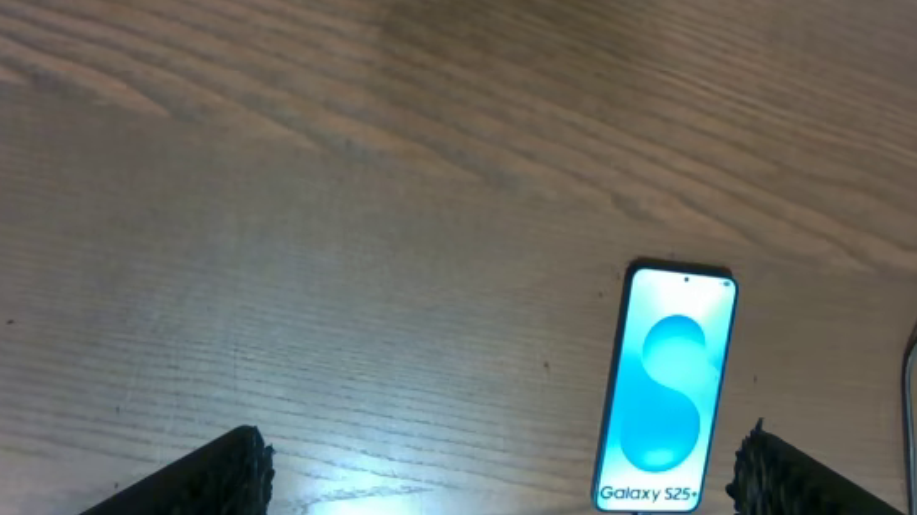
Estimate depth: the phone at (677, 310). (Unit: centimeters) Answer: approximately 33.6 centimeters
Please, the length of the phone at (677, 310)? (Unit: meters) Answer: approximately 0.160 meters
